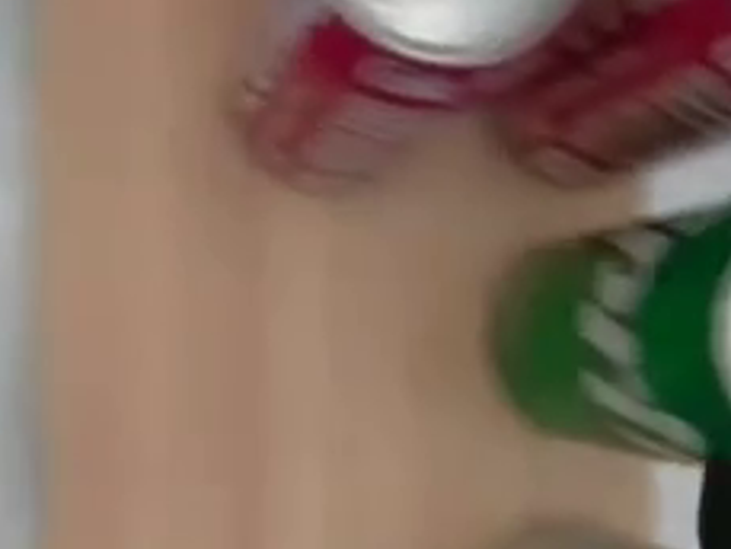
Check: the surface at (320, 292) nearer than 26 inches to camera? (Y/N) Y
Which is nearer to us in this shot, the surface at (330, 295) or the surface at (627, 106)? the surface at (627, 106)
Estimate the camera's range to the surface at (218, 161). 13.0 inches
Depth reading at the surface at (196, 505)? 12.4 inches
I'd like to know the distance between the surface at (320, 292) and the surface at (371, 199). 1.4 inches
Could you estimate how far the surface at (371, 199) is from the camera? 13.4 inches
The surface at (52, 544) is less than 7.6 inches from camera, true? (Y/N) N
